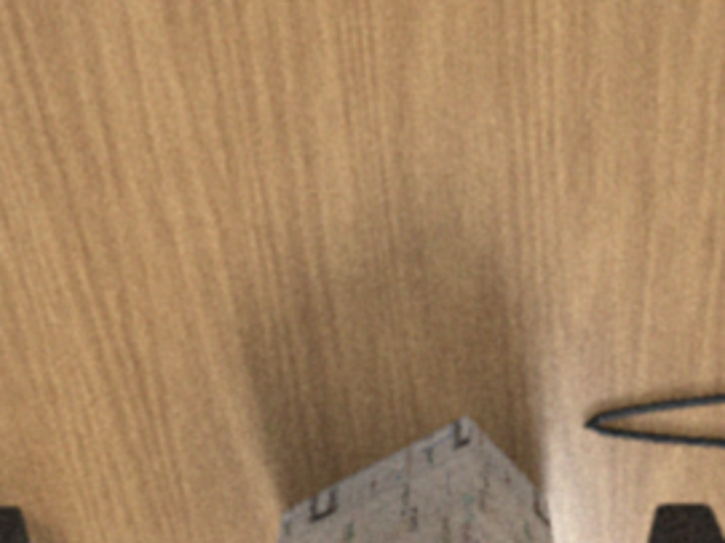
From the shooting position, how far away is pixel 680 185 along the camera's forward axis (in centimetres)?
27.9

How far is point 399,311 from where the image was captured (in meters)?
0.312

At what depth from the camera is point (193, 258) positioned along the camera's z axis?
0.304 metres

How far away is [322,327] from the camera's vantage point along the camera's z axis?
31.8 centimetres

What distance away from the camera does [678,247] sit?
0.957 ft
